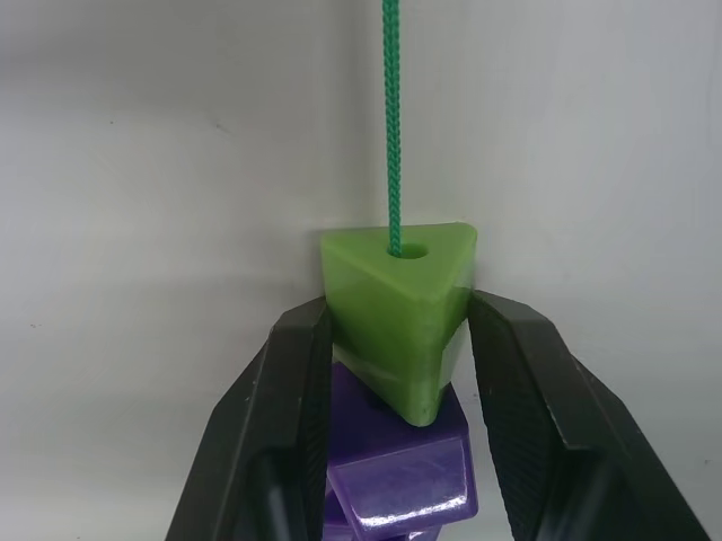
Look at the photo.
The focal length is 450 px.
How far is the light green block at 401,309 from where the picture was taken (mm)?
77 mm
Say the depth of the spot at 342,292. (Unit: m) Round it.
0.09 m
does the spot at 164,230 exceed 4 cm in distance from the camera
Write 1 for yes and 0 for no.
1
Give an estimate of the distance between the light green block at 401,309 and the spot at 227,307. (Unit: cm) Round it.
5 cm
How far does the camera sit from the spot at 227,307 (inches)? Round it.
4 in
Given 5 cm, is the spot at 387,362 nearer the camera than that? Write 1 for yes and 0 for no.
0
